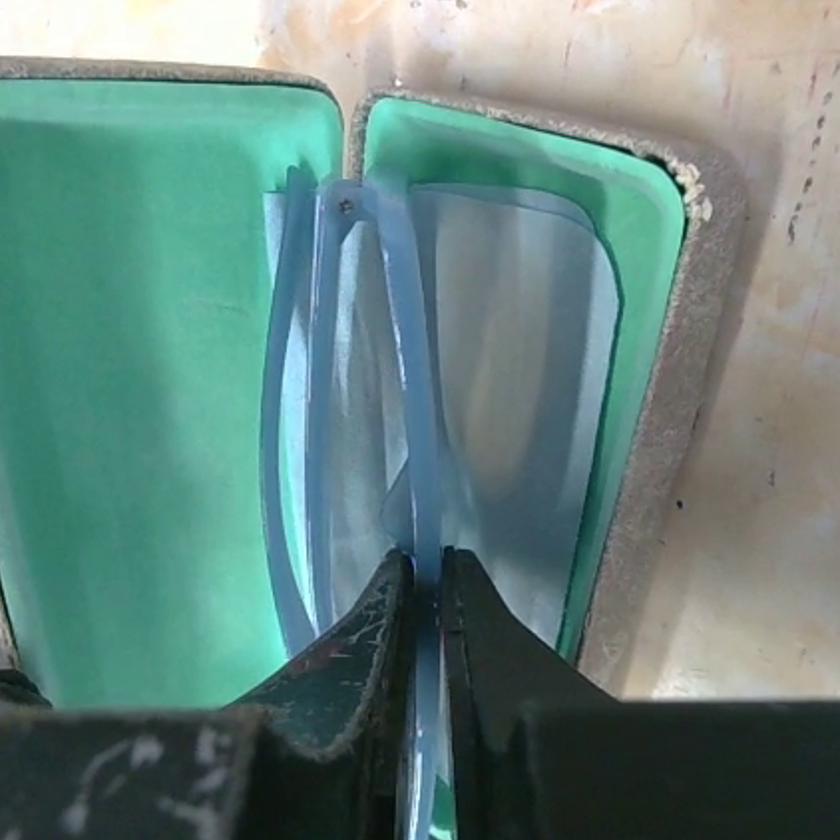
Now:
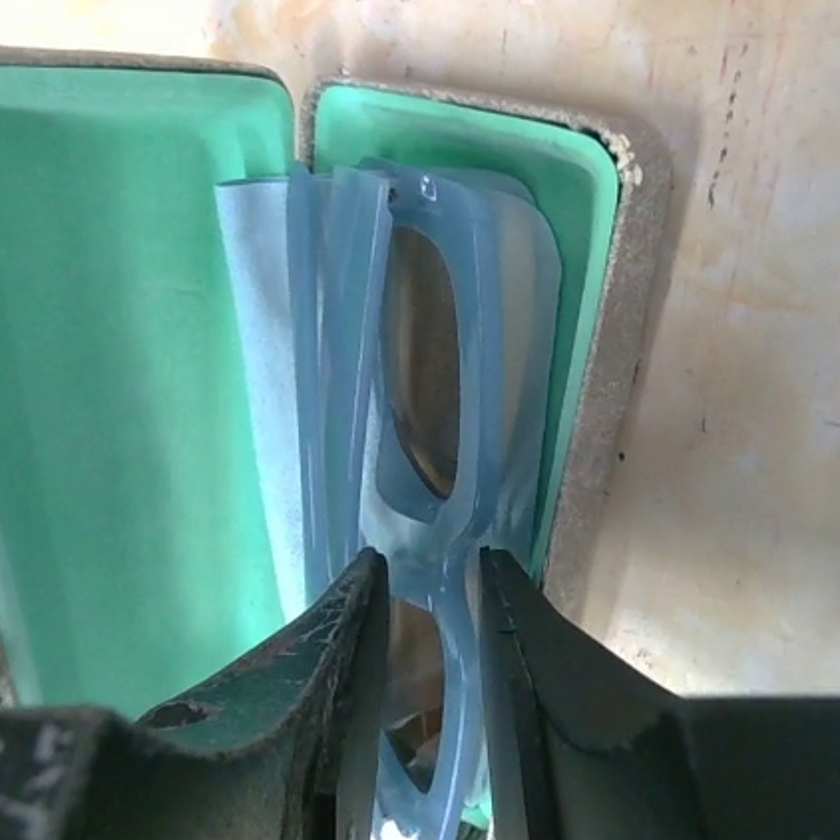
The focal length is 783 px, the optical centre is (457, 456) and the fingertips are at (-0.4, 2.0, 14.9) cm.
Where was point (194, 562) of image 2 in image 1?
[228, 578]
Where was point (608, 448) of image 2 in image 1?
[661, 500]
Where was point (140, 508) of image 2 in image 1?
[172, 524]
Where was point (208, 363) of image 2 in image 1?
[247, 380]
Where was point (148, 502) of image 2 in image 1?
[181, 518]
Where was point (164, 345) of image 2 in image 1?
[202, 361]
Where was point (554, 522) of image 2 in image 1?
[598, 575]
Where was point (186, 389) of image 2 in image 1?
[223, 405]
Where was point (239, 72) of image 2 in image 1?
[285, 83]
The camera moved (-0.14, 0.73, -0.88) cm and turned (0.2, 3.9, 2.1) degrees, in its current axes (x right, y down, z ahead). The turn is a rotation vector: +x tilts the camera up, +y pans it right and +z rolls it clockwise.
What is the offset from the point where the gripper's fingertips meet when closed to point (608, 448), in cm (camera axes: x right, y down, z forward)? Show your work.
In image 1: (661, 500)
Lens distortion: small
Without the rotation = (661, 500) rotated by (-0.2, -3.9, -2.1) degrees = (607, 496)
Shift in y = 496 − 448 = 48 px
Pixels from centre = 496 − 456 = 40 px
Depth = (focal length × move down − pixels from centre × move ahead) ÷ shift = (783 × 0.73 − 40 × (-0.88)) ÷ 48 = (571.59 − (-35.2)) ÷ 48 = 606.79 ÷ 48 = 12.6 cm
Right of the camera = (x − centre x) × depth ÷ focal length = (608 − 457) × 12.6 ÷ 783 = 2.4 cm
Down from the camera = (y − centre y) × depth ÷ focal length = (448 − 456) × 12.6 ÷ 783 = -0.1 cm
From the fingertips = (right, down, depth) − fingertips = (2.4, -0.1, 12.6) − (-0.4, 2.0, 14.9) = (2.8, -2.1, -2.3) cm
If I closed now, would that point be between the fingertips? no
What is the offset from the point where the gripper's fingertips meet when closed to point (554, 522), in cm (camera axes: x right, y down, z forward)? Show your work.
In image 1: (598, 575)
Lens distortion: small
Without the rotation = (598, 575) rotated by (-0.2, -3.9, -2.1) degrees = (548, 572)
Shift in y = 572 − 522 = 50 px
Pixels from centre = 572 − 456 = 116 px
Depth = (focal length × move down − pixels from centre × move ahead) ÷ shift = (783 × 0.73 − 116 × (-0.88)) ÷ 50 = (571.59 − (-102.08)) ÷ 50 = 673.67 ÷ 50 = 13.5 cm
Right of the camera = (x − centre x) × depth ÷ focal length = (554 − 457) × 13.5 ÷ 783 = 1.7 cm
Down from the camera = (y − centre y) × depth ÷ focal length = (522 − 456) × 13.5 ÷ 783 = 1.1 cm
From the fingertips = (right, down, depth) − fingertips = (1.7, 1.1, 13.5) − (-0.4, 2.0, 14.9) = (2.1, -0.9, -1.4) cm
If I closed now, would that point be between the fingertips? maybe
